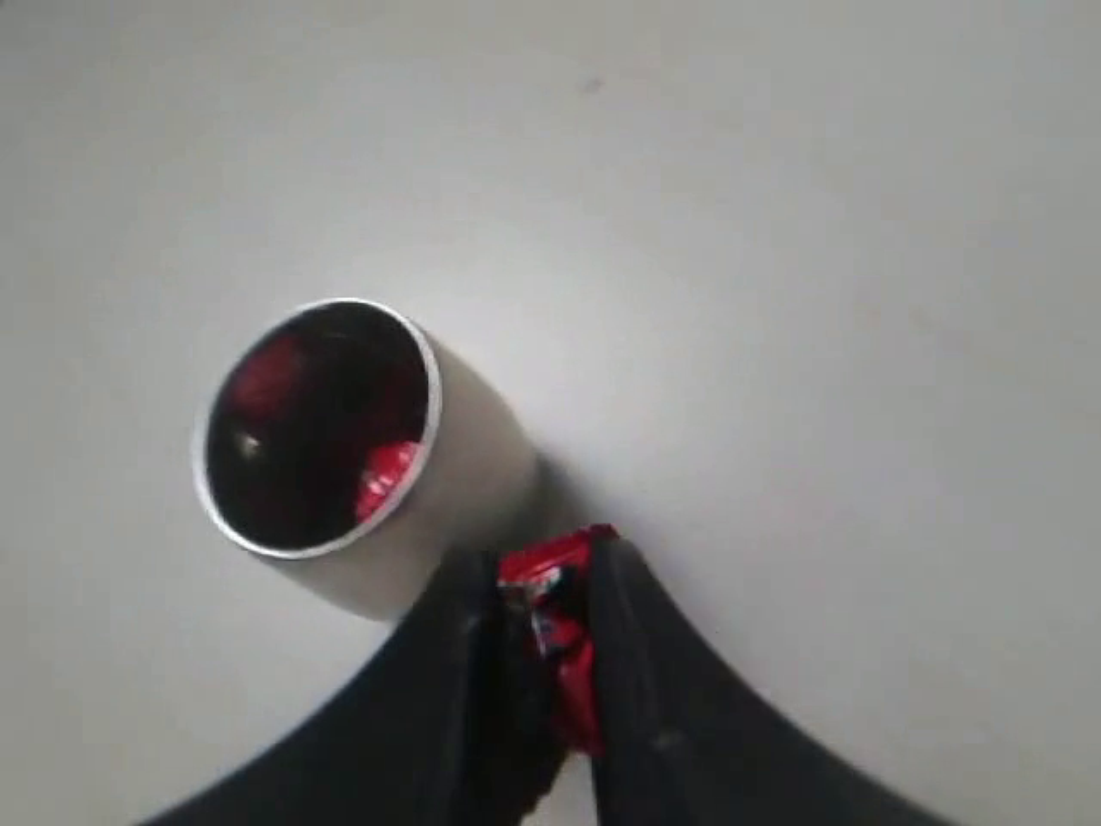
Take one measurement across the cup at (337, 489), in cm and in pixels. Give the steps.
Physical size ≈ 6.3 cm
Edges: (277, 567), (448, 349)
Size in pixels = sqrt((448 - 277)^2 + (567 - 349)^2) = 277 px
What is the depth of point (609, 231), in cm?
29.5
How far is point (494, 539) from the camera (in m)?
0.222
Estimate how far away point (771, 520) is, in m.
0.233
